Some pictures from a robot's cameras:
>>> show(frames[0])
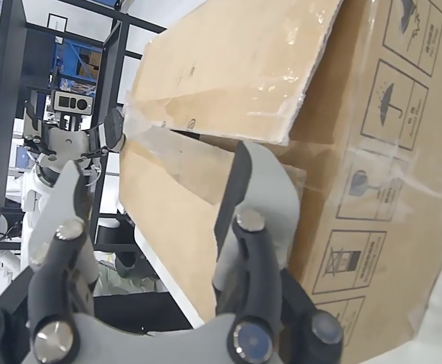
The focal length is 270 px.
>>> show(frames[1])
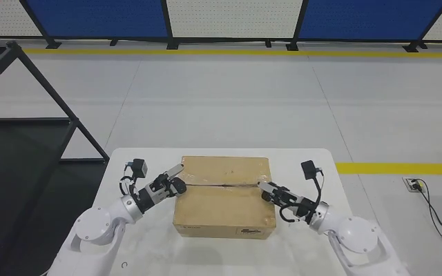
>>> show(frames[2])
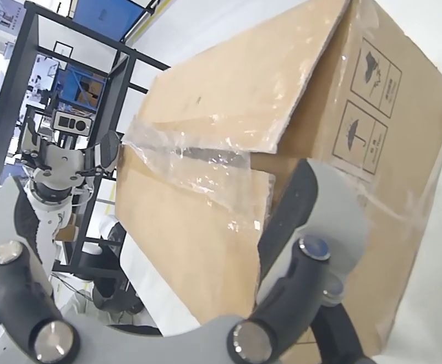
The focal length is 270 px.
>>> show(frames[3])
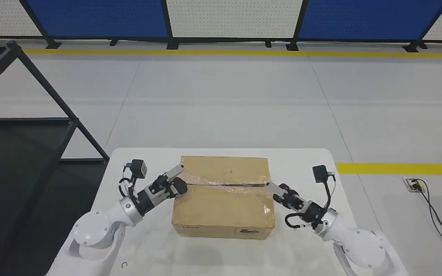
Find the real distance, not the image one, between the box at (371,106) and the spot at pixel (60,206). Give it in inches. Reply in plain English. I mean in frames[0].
Between the box at (371,106) and the spot at pixel (60,206), the distance is 5.3 inches.
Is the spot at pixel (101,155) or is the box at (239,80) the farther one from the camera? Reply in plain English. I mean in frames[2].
Checking the spot at pixel (101,155) against the box at (239,80), the farther from the camera turns out to be the spot at pixel (101,155).
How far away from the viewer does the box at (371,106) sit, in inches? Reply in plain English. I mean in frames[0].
The z-distance from the camera to the box at (371,106) is 4.9 inches.
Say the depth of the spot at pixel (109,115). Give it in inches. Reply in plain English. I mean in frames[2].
The spot at pixel (109,115) appears at a camera distance of 33.7 inches.
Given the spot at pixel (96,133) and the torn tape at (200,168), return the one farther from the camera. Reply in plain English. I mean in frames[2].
Between the spot at pixel (96,133) and the torn tape at (200,168), the greater distance from the camera belongs to the spot at pixel (96,133).
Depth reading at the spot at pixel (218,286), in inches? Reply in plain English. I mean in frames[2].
Relative to the camera, the spot at pixel (218,286) sits at a depth of 7.6 inches.
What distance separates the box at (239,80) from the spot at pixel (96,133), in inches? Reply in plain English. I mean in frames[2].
The vector from the box at (239,80) to the spot at pixel (96,133) has a length of 36.7 inches.
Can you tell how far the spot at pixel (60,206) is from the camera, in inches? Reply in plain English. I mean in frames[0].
From where the picture was taken, the spot at pixel (60,206) is about 3.4 inches away.
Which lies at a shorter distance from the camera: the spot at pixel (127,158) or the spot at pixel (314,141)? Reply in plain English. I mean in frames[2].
Between the spot at pixel (127,158) and the spot at pixel (314,141), the one that comes first in depth is the spot at pixel (314,141).
